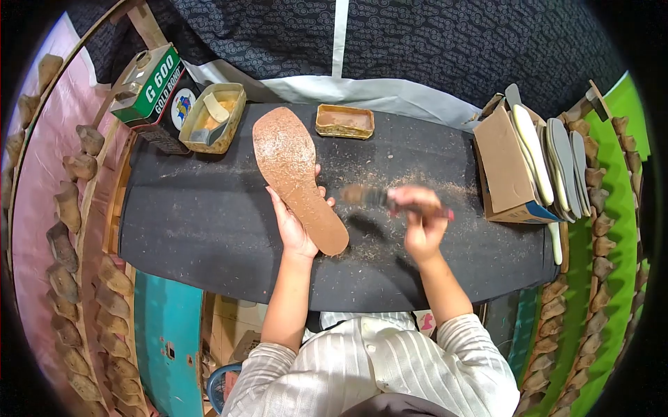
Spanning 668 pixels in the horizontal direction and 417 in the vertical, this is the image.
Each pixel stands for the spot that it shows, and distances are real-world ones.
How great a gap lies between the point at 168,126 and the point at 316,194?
358 mm

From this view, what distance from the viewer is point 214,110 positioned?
450 mm

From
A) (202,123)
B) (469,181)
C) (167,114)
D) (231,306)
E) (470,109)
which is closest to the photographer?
(167,114)

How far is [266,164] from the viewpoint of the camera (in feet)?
0.961

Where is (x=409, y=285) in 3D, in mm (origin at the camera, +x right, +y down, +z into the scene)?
(169, 157, 403)

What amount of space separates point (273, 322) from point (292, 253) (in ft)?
0.469

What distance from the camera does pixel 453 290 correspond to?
30.1 centimetres

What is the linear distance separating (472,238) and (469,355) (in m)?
0.306

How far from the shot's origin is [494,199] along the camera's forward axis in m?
0.383

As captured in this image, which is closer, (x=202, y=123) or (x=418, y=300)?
(x=418, y=300)

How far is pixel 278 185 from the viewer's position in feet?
0.983

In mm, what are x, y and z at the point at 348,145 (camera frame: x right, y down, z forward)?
(47, -147, 476)

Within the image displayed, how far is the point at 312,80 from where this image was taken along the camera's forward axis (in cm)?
58.3

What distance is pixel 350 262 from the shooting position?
413 mm

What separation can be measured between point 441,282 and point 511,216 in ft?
0.907

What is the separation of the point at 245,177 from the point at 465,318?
54.2cm

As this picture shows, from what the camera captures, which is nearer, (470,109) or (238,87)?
(238,87)

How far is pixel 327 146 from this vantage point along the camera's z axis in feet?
1.555

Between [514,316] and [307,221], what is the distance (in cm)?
107.2

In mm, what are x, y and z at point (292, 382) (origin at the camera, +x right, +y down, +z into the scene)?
(-43, 206, 192)

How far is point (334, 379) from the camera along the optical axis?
0.619 feet

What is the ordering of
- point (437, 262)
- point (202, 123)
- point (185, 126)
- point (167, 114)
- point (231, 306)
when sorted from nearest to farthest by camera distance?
point (437, 262), point (167, 114), point (185, 126), point (202, 123), point (231, 306)
